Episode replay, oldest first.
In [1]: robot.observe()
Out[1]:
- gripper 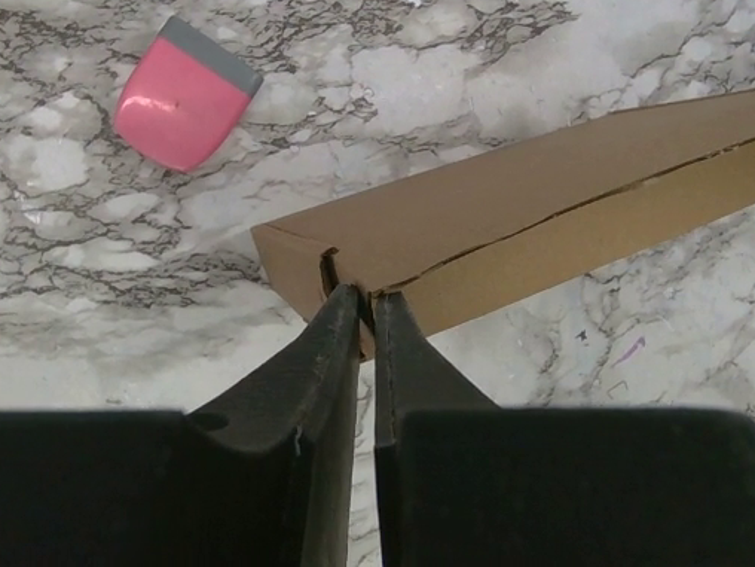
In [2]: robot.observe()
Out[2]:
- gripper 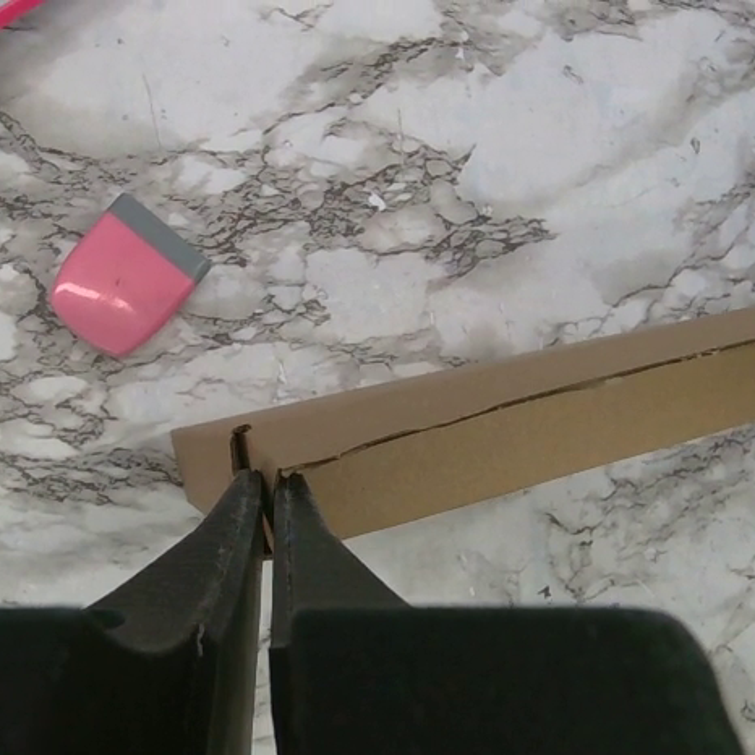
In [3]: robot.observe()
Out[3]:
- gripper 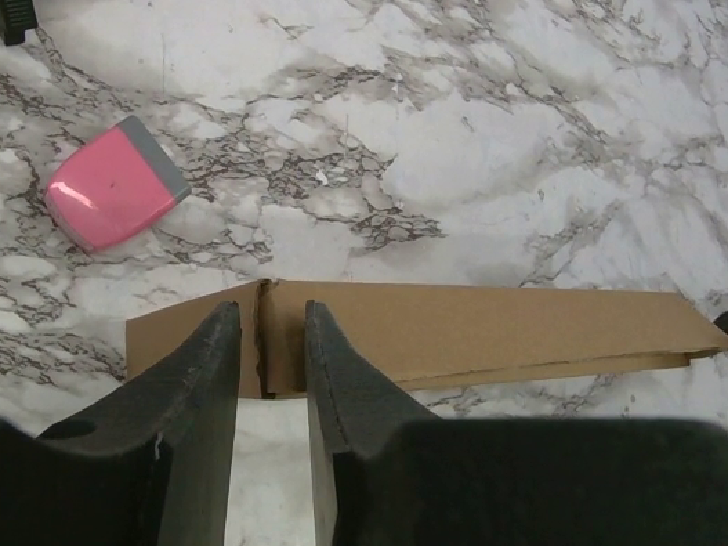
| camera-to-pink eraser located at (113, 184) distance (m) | 0.249 |
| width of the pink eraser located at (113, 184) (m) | 0.053 |
